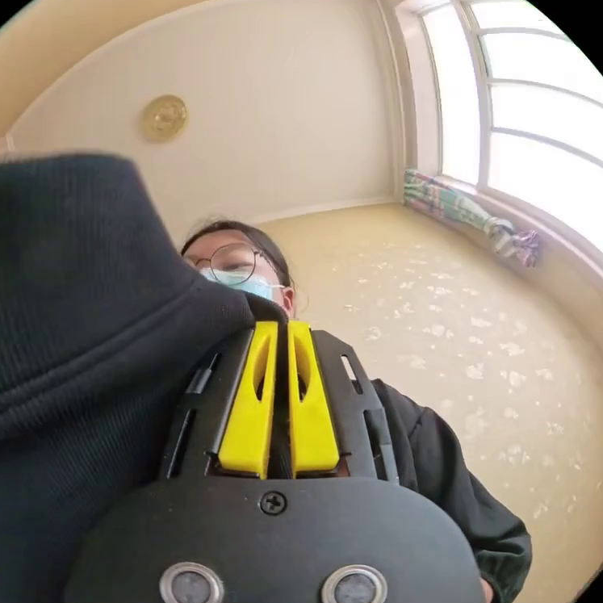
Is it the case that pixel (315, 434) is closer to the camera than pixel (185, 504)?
no
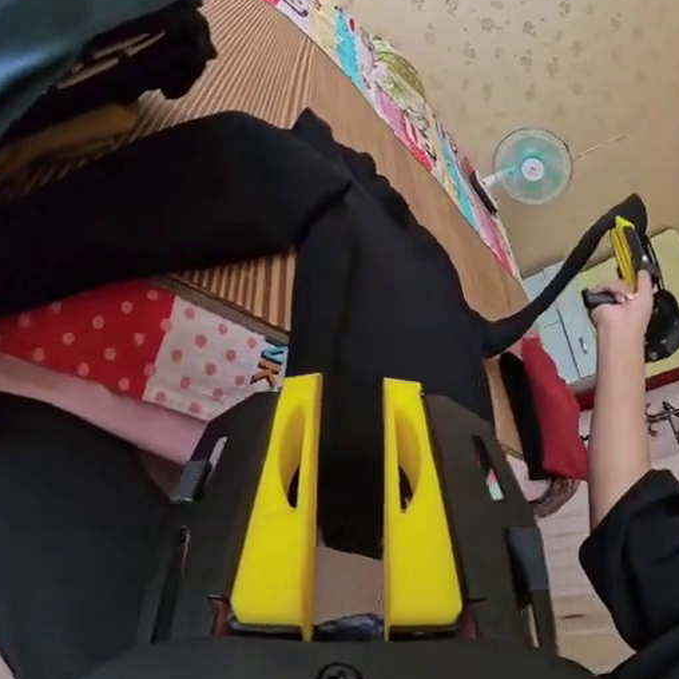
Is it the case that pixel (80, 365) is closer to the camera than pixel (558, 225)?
yes
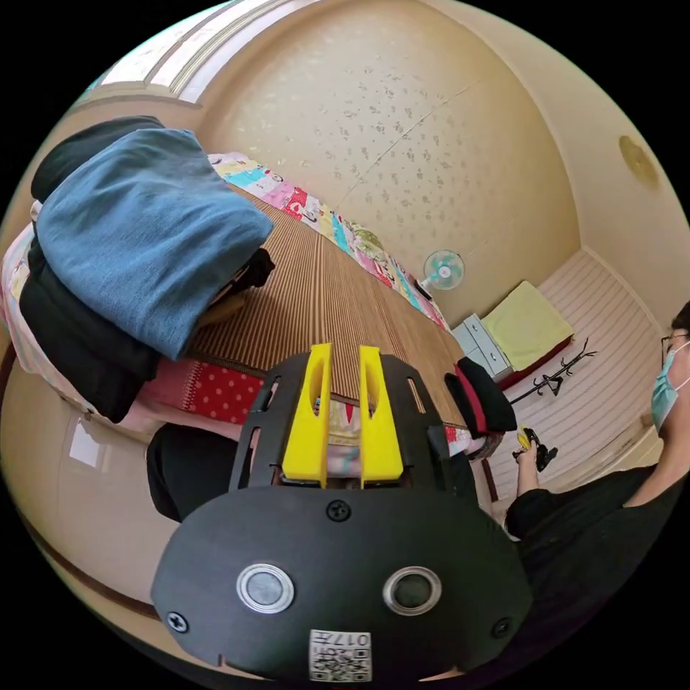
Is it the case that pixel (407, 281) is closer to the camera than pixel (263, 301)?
no
